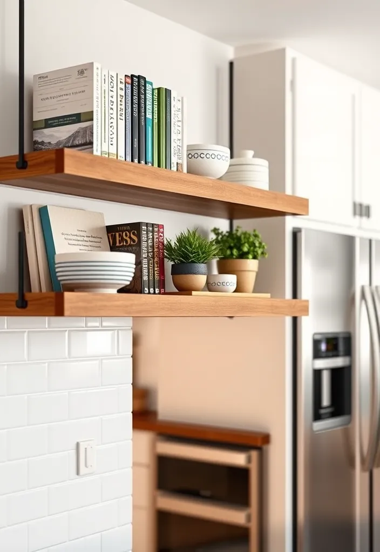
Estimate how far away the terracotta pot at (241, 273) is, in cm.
271.1
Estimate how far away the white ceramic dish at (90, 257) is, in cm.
196.4
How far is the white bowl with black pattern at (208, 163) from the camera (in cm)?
243.0
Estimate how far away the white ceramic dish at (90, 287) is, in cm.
198.7
